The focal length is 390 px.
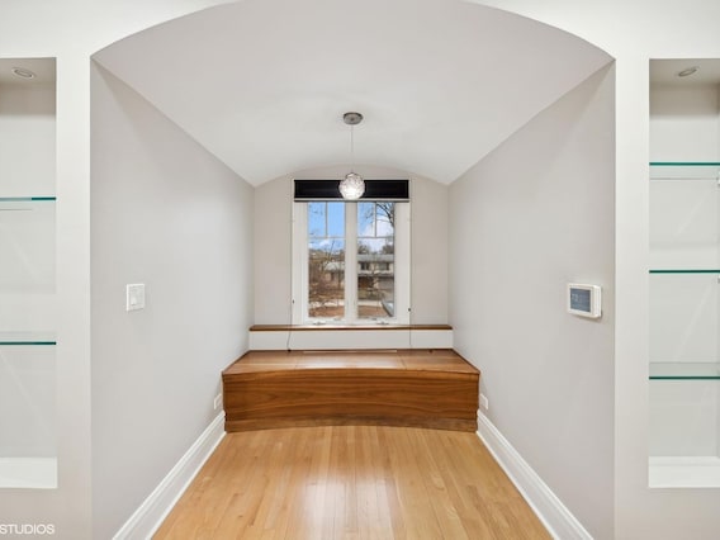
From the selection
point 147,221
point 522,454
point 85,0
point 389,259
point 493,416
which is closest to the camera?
point 85,0

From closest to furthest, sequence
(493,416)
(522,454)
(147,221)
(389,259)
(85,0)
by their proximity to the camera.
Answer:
(85,0), (147,221), (522,454), (493,416), (389,259)

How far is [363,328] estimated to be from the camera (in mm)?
3815

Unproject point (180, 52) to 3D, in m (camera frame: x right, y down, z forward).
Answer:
(-0.76, -0.92, 1.63)

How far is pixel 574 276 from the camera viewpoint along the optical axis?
180cm

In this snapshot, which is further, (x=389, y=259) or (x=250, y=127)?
(x=389, y=259)

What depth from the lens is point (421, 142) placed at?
118 inches

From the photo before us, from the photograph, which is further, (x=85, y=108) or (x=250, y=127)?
(x=250, y=127)

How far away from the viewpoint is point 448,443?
2903 millimetres

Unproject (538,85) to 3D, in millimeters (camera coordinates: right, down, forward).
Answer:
(858, -890, 1879)

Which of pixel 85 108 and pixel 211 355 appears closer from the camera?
pixel 85 108

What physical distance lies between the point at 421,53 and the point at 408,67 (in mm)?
130

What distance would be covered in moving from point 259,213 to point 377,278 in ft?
4.62

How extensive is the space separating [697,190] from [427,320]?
2.61 meters

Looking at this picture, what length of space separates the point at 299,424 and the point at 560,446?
1986 millimetres

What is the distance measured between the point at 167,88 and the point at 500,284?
7.45 feet

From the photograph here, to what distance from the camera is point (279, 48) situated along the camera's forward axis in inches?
67.0

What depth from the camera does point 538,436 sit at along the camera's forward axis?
6.98 ft

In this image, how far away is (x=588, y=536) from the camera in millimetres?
1660

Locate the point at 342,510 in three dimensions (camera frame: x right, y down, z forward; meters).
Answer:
(-0.09, 1.30, 2.09)

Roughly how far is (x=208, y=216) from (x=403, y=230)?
2.02 m

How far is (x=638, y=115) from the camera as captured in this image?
152cm

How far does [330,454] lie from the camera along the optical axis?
2.73 meters
